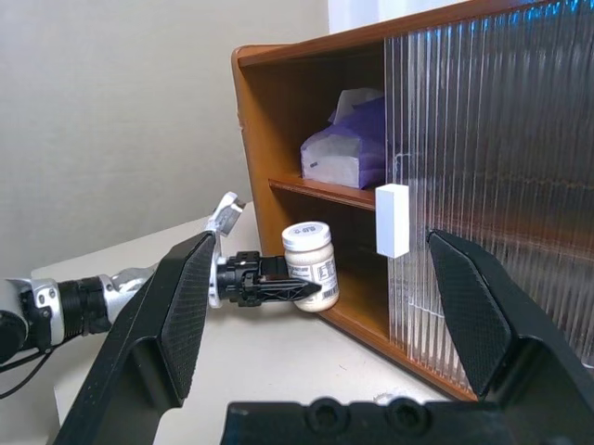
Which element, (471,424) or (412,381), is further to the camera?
(412,381)

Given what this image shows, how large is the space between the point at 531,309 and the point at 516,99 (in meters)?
0.177

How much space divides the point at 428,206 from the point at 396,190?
0.026 metres

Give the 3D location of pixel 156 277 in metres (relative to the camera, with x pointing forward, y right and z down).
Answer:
(0.081, -0.030, 0.012)

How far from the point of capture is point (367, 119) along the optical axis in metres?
0.371

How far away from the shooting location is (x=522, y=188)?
21.6cm

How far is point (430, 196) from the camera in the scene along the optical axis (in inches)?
10.39

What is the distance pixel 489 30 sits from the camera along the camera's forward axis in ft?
0.666

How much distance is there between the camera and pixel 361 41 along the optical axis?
0.862 ft

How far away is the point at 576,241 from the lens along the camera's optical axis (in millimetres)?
203

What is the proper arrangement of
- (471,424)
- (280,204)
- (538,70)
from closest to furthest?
(471,424) < (538,70) < (280,204)

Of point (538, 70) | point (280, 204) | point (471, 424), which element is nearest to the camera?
point (471, 424)

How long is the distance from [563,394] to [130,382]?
74mm

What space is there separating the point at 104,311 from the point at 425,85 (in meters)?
0.340

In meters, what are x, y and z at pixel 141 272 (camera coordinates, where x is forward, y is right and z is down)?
(0.390, -0.161, 0.054)

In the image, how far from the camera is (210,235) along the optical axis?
0.107m

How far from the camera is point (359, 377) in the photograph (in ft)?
1.102

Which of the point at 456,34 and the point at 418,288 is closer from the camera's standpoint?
the point at 456,34

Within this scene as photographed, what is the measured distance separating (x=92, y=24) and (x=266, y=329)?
0.945m

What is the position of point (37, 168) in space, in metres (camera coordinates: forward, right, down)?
(0.929, -0.653, -0.137)

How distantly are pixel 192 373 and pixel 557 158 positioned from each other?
215mm

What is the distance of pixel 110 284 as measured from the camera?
1.188ft

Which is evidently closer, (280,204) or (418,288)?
(418,288)
